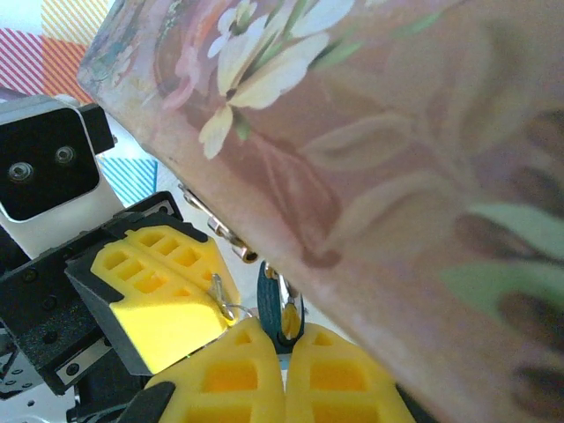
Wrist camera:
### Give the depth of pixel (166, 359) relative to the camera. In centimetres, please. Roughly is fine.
Around 13 centimeters.

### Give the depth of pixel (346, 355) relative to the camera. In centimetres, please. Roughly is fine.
Around 7 centimeters.

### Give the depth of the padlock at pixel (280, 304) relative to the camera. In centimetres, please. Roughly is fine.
Around 8 centimeters.

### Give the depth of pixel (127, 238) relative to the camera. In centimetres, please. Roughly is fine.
Around 16 centimeters.

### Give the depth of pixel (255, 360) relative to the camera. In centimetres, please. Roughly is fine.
Around 7 centimeters.

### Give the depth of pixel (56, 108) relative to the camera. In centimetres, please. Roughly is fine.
Around 14 centimeters.

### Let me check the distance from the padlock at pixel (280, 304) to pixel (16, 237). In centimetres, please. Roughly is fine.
Around 14 centimeters.

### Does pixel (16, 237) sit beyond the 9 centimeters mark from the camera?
Yes.

